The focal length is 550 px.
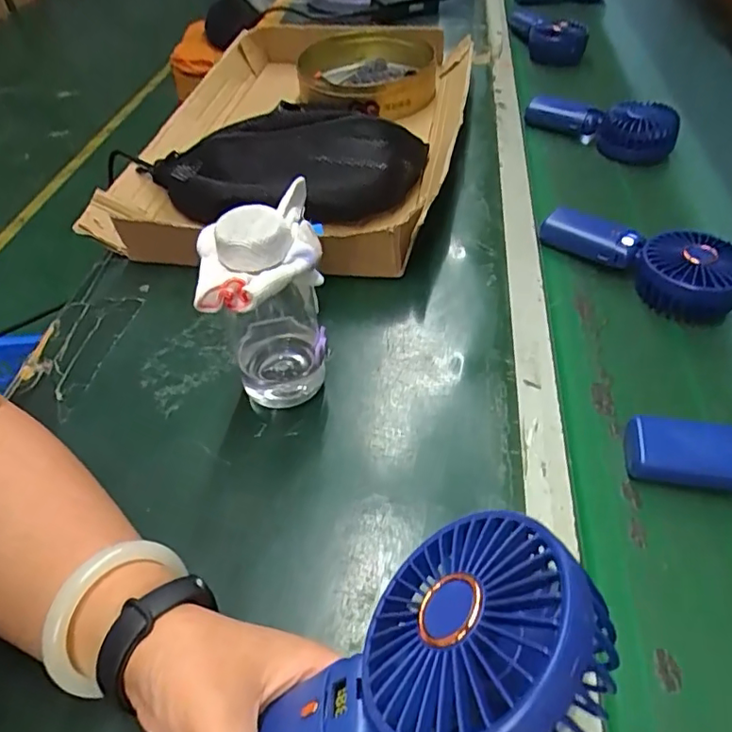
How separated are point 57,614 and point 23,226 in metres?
1.692

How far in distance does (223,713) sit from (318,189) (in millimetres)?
443

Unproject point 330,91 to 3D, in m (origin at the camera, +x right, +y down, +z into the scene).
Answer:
(-0.043, -0.330, 0.665)

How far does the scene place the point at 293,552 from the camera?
350 mm

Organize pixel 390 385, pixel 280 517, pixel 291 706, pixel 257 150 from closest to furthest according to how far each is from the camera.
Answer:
pixel 291 706 < pixel 280 517 < pixel 390 385 < pixel 257 150

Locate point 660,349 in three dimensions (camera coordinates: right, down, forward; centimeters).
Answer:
(27.2, -1.5, 51.1)

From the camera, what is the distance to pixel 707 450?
36.3 centimetres

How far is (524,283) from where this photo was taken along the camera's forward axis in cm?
53.3

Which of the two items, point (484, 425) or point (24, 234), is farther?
point (24, 234)

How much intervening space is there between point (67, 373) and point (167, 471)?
136 mm

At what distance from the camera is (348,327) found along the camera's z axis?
488mm

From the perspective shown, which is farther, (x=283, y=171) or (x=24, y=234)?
(x=24, y=234)

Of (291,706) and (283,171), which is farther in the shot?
(283,171)

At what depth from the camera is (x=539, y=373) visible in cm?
43.9

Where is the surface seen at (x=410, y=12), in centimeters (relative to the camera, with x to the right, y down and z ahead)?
(6.9, -54.1, 84.8)

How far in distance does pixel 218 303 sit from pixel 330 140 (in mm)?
295

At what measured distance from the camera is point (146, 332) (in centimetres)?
47.5

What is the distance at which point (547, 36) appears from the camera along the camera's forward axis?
802mm

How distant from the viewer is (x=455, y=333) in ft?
1.519

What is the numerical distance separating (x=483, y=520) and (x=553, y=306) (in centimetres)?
31.9

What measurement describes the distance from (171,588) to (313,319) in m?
0.211

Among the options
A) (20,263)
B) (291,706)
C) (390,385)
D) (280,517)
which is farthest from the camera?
(20,263)

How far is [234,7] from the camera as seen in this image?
1.073 m
